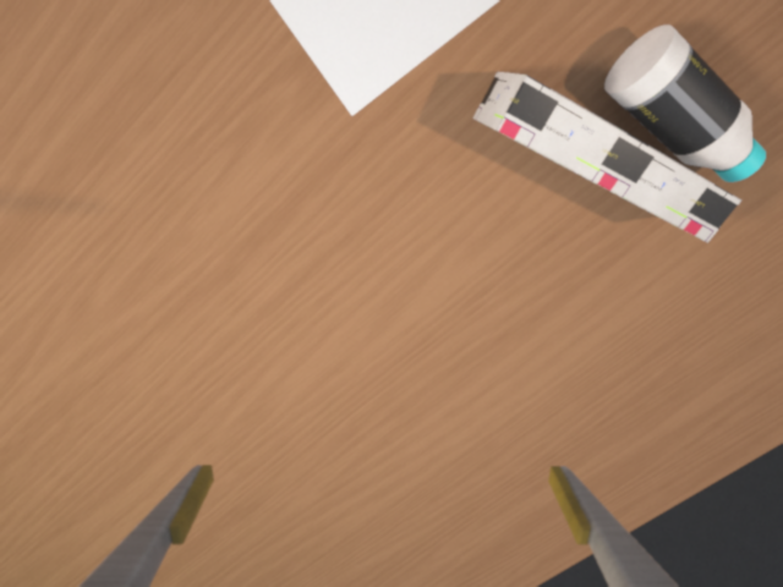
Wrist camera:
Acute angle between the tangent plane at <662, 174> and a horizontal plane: 0°
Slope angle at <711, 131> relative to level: 16°
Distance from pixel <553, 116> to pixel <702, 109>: 10.3 cm
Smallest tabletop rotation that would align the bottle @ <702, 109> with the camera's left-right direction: 35°
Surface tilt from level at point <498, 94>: 90°
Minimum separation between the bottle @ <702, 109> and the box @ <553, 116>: 0.7 cm
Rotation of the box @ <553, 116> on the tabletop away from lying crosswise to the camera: 26°
